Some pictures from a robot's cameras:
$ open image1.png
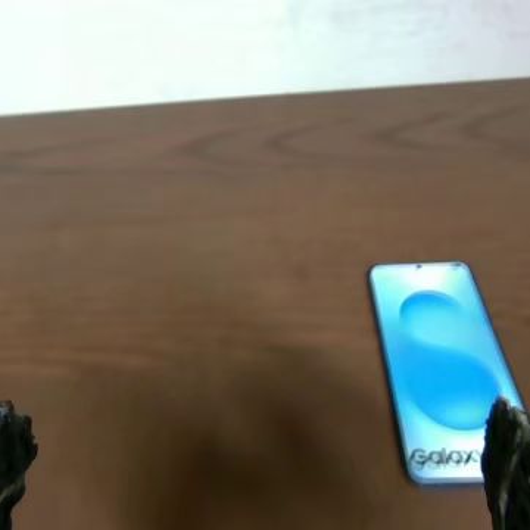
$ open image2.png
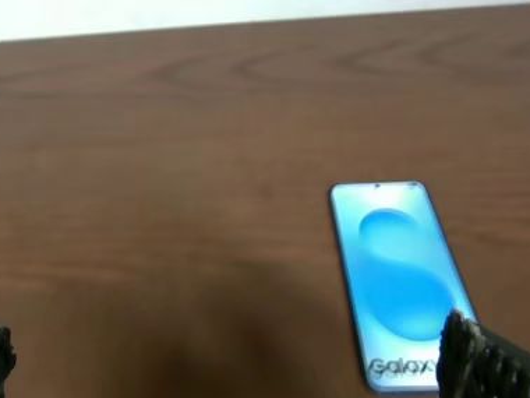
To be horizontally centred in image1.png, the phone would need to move left.
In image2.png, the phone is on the right.
